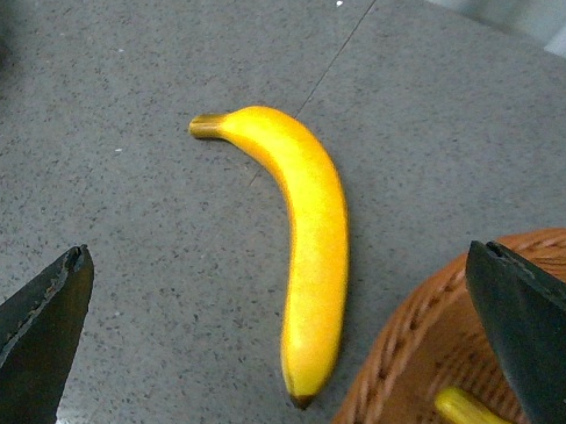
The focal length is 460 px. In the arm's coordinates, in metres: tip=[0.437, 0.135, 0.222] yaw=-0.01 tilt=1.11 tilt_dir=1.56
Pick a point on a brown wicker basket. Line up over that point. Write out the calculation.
Brown wicker basket: pixel (409, 346)
Spot straight below the gripper: (239, 380)
Gap right in the image: about 0.078 m
Gap up in the image: about 0.006 m
Image right, in the arm's axes = (cos(yaw), sin(yaw)) = (cos(-0.01), sin(-0.01)) = (1.000, -0.010)
Image up, in the arm's axes = (-sin(yaw), cos(yaw)) = (0.010, 1.000)
Move = gap right * image right + gap up * image up = 0.078 * (1.000, -0.010) + 0.006 * (0.010, 1.000) = (0.078, 0.005) m
Target = tip + move = (0.437, 0.135) + (0.078, 0.005) = (0.515, 0.140) m
Distance to move = sqrt(0.078^2 + 0.005^2) = 0.078 m
Already lined up (within 0.02 m)? 0.078 >= 0.02, so no
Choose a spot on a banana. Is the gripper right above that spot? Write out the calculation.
Banana: pixel (276, 139)
Spot straight below the gripper: (239, 380)
Gap right in the image: about 0.024 m
Gap up in the image: about 0.138 m
Image right, in the arm's axes = (cos(yaw), sin(yaw)) = (cos(-0.01), sin(-0.01)) = (1.000, -0.010)
Image up, in the arm's axes = (-sin(yaw), cos(yaw)) = (0.010, 1.000)
Move = gap right * image right + gap up * image up = 0.024 * (1.000, -0.010) + 0.138 * (0.010, 1.000) = (0.025, 0.138) m
Target = tip + move = (0.437, 0.135) + (0.025, 0.138) = (0.462, 0.273) m
Distance to move = sqrt(0.025^2 + 0.138^2) = 0.140 m
Lined up (within 0.02 m)? 0.140 >= 0.02, so no
